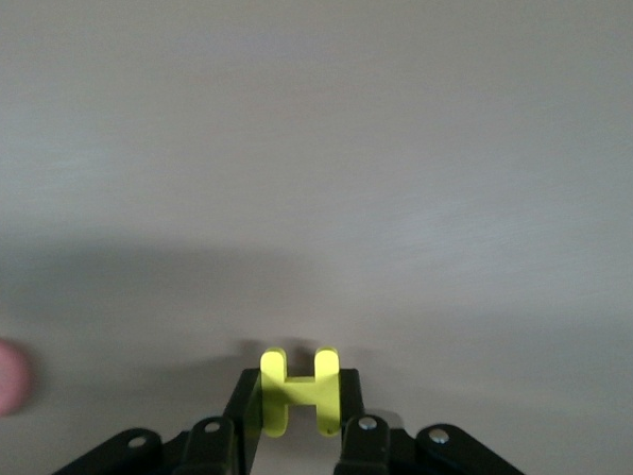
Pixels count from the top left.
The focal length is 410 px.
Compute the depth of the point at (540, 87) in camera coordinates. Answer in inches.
About 7.5 inches

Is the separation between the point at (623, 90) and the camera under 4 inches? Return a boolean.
False

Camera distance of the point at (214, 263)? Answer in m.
About 0.180 metres

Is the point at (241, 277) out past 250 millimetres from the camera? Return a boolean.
False

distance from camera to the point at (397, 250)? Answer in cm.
About 18.5 centimetres

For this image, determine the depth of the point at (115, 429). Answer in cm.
About 17.6 centimetres

